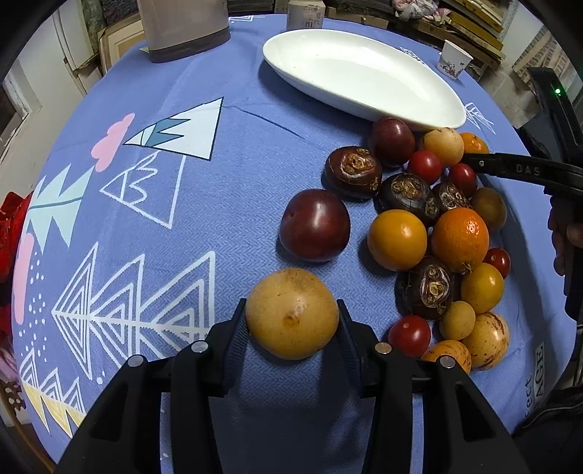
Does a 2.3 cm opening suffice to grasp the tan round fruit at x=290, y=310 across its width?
No.
